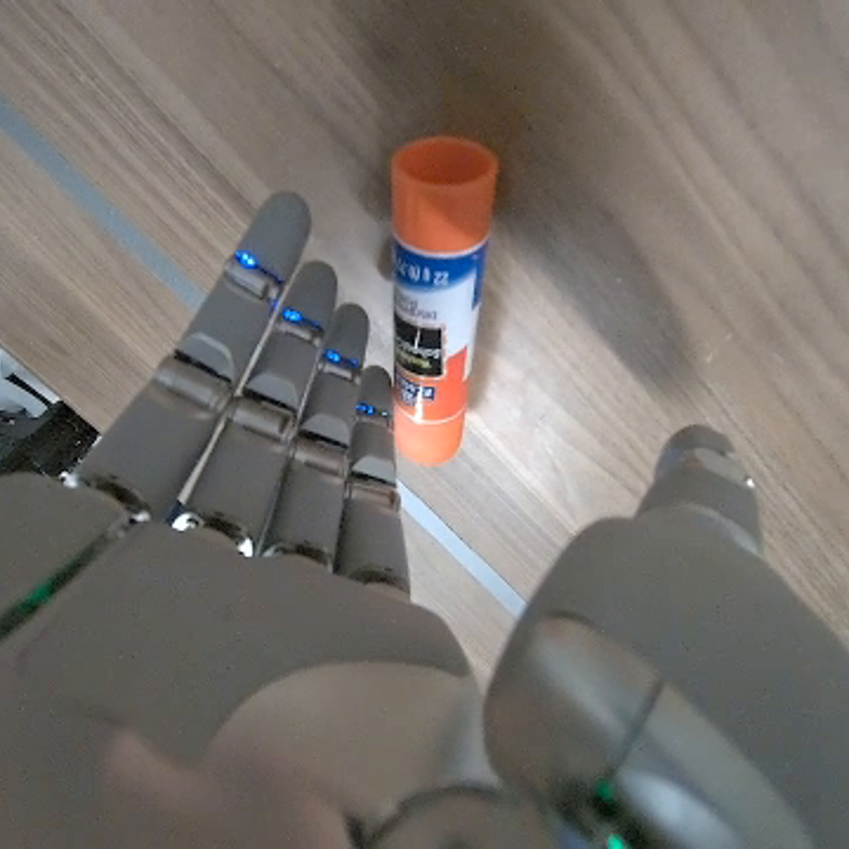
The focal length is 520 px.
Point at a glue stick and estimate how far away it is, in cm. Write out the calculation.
Location: (437, 298)
Endpoints: (444, 137), (444, 461)
Size in pixels = 461 - 137 = 324 px
Real size ≈ 9.4 cm
Distance = focal length · real size / size in pixels = 520 · 9.4 / 324 = 15.1 cm
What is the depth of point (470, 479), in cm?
23.7
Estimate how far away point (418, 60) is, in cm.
13.1
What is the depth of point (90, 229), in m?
0.25
